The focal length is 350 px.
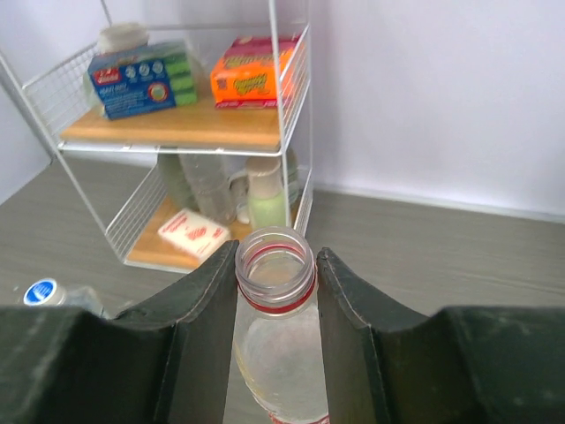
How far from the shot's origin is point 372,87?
56.2 centimetres

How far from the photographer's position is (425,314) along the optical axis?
491 millimetres

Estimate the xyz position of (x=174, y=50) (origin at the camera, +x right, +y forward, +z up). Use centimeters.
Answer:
(-13.9, 43.5, 20.4)

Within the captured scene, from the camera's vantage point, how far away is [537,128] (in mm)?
532

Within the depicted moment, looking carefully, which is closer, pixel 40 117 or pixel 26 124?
pixel 40 117

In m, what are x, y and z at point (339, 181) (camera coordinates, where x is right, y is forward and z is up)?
(0.114, 0.707, 0.061)

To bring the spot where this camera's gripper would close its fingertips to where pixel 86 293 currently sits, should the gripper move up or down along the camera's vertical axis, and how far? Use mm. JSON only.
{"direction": "down", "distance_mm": 71}

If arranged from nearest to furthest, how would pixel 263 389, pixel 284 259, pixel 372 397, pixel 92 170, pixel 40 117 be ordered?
1. pixel 372 397
2. pixel 284 259
3. pixel 263 389
4. pixel 40 117
5. pixel 92 170

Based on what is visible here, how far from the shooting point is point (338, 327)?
0.089m

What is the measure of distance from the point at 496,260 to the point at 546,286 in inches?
2.87

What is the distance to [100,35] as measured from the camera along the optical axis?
465mm

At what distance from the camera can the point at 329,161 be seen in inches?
26.90

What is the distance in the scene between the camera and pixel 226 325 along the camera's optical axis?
0.114 meters

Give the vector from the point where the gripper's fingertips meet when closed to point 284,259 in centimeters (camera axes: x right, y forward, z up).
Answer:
(0.3, -1.5, 0.0)

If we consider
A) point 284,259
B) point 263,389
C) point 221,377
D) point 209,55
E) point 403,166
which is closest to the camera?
point 221,377

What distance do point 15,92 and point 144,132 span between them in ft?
1.966

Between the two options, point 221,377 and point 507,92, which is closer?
point 221,377

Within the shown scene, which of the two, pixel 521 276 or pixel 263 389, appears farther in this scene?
pixel 521 276

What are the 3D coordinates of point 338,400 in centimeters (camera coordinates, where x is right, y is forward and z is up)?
(1.4, 8.9, -4.9)

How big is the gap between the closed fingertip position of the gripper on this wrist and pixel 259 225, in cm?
34.4

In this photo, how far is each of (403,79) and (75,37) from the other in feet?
2.029

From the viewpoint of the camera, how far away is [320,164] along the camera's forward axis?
27.37 inches

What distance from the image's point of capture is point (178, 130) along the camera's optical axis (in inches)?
16.46

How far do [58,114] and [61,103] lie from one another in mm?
42

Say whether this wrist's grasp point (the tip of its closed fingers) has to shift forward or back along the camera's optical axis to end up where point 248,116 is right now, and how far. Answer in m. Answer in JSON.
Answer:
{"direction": "forward", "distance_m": 0.279}

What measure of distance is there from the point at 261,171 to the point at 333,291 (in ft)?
1.160

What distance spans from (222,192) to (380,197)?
1.000 ft
